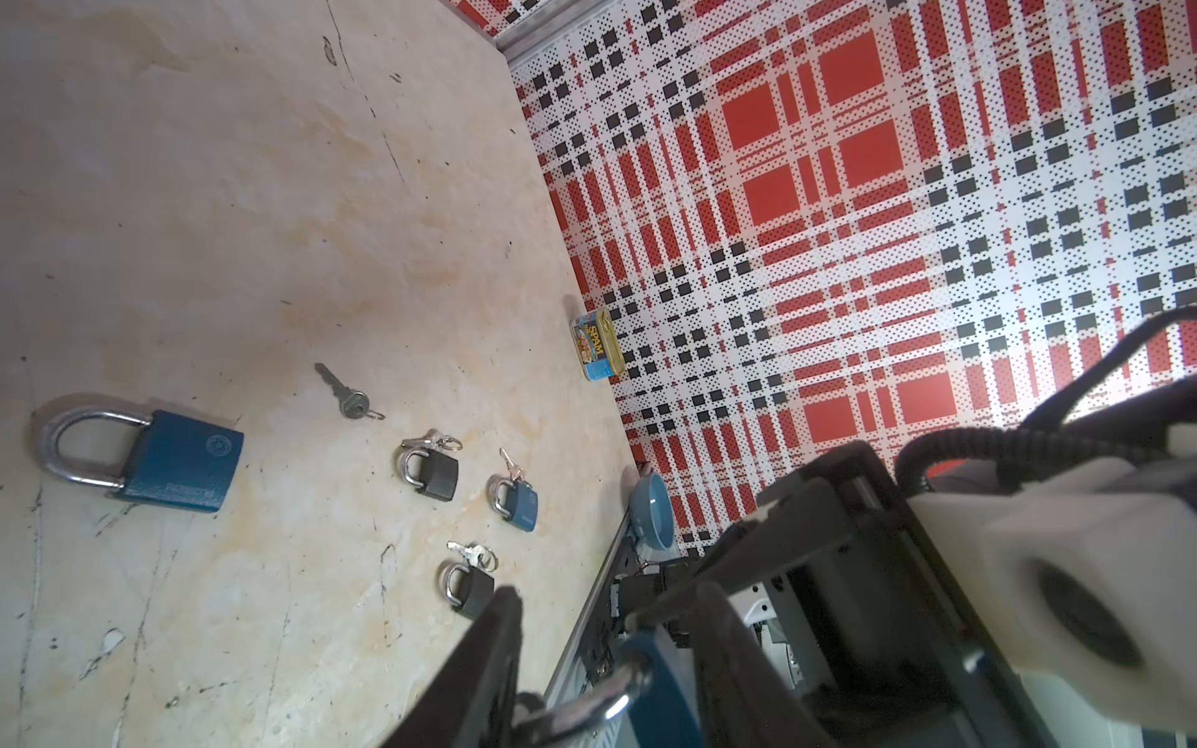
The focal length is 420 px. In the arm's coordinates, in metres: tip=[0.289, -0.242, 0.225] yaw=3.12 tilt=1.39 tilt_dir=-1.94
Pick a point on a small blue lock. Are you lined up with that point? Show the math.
Small blue lock: at (518, 502)
Spot straight below the gripper: (122, 687)
Offset right in the picture ≈ 0.208 m
Offset up in the picture ≈ 0.153 m
Picture right, in the arm's axes = (cos(yaw), sin(yaw)) = (cos(3.12), sin(3.12)) = (-1.000, 0.022)
Picture up, in the arm's axes = (-sin(yaw), cos(yaw)) = (-0.022, -1.000)
Move = offset right × picture right + offset up × picture up = 0.208 × (-1.000, 0.022) + 0.153 × (-0.022, -1.000) = (-0.211, -0.148) m
Goal = tip + move = (0.289, -0.242) + (-0.211, -0.148) = (0.078, -0.390) m
Length of the move = √((-0.211)² + (-0.148)²) = 0.258 m
Lined up (within 0.02 m)? 0.258 ≥ 0.02, so no
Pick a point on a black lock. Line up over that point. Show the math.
Black lock: at (431, 469)
Spot straight below the gripper: (122, 687)
Offset right in the picture ≈ 0.104 m
Offset up in the picture ≈ 0.136 m
Picture right, in the arm's axes = (cos(yaw), sin(yaw)) = (cos(3.12), sin(3.12)) = (-1.000, 0.022)
Picture up, in the arm's axes = (-sin(yaw), cos(yaw)) = (-0.022, -1.000)
Move = offset right × picture right + offset up × picture up = 0.104 × (-1.000, 0.022) + 0.136 × (-0.022, -1.000) = (-0.107, -0.134) m
Goal = tip + move = (0.289, -0.242) + (-0.107, -0.134) = (0.182, -0.376) m
Length of the move = √((-0.107)² + (-0.134)²) = 0.171 m
Lined up to begin with (within 0.02 m)? 0.171 ≥ 0.02, so no
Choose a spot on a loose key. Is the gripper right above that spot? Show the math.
Loose key: at (346, 396)
Spot straight below the gripper: (122, 687)
Offset right in the picture ≈ 0.027 m
Offset up in the picture ≈ 0.152 m
Picture right, in the arm's axes = (cos(yaw), sin(yaw)) = (cos(3.12), sin(3.12)) = (-1.000, 0.022)
Picture up, in the arm's axes = (-sin(yaw), cos(yaw)) = (-0.022, -1.000)
Move = offset right × picture right + offset up × picture up = 0.027 × (-1.000, 0.022) + 0.152 × (-0.022, -1.000) = (-0.030, -0.151) m
Goal = tip + move = (0.289, -0.242) + (-0.030, -0.151) = (0.259, -0.393) m
Length of the move = √((-0.030)² + (-0.151)²) = 0.154 m
Lined up (within 0.02 m)? 0.154 ≥ 0.02, so no
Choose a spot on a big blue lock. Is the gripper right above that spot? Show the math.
Big blue lock: at (169, 460)
Spot straight below the gripper: (122, 687)
Offset right in the picture ≈ -0.035 m (as if seen from straight overhead; perspective puts the point's pixel right of the landing spot)
Offset up in the picture ≈ 0.073 m
Picture right, in the arm's axes = (cos(yaw), sin(yaw)) = (cos(3.12), sin(3.12)) = (-1.000, 0.022)
Picture up, in the arm's axes = (-sin(yaw), cos(yaw)) = (-0.022, -1.000)
Move = offset right × picture right + offset up × picture up = -0.035 × (-1.000, 0.022) + 0.073 × (-0.022, -1.000) = (0.033, -0.074) m
Goal = tip + move = (0.289, -0.242) + (0.033, -0.074) = (0.322, -0.316) m
Length of the move = √(0.033² + (-0.074)²) = 0.081 m
Lined up (within 0.02 m)? 0.081 ≥ 0.02, so no
